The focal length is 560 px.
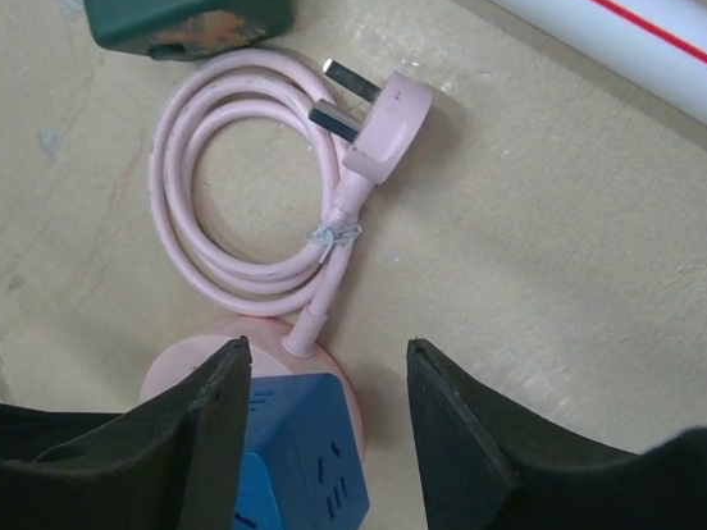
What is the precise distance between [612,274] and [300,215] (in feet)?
0.398

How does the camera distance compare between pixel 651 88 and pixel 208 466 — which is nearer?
pixel 208 466

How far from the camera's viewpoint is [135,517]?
2.46 inches

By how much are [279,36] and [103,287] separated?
6.21 inches

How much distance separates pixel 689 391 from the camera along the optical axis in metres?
0.193

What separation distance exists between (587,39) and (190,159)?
166 millimetres

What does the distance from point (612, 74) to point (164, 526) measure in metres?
0.181

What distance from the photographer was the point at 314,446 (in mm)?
181

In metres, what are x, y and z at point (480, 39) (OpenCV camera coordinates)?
(0.044, -0.079, 0.193)

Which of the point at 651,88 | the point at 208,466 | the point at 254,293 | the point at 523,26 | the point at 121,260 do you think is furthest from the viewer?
the point at 121,260

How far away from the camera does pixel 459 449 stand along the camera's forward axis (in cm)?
9.0

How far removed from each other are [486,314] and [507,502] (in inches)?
5.94

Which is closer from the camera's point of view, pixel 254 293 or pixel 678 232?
pixel 678 232

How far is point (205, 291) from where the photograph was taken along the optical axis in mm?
256

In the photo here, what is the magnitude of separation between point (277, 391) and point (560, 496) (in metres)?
0.150

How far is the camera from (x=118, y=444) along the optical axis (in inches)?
3.08

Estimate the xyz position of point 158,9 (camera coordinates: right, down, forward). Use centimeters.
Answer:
(-6.2, -8.1, 17.3)

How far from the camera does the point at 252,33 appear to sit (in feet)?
0.674

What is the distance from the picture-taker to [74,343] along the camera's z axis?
0.301 m

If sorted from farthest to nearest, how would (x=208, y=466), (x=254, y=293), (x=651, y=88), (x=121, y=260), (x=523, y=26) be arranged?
(x=121, y=260) > (x=254, y=293) > (x=523, y=26) > (x=651, y=88) > (x=208, y=466)

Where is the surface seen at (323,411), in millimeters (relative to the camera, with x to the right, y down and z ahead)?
(-10, 50, 189)

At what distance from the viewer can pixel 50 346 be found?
31.0 cm
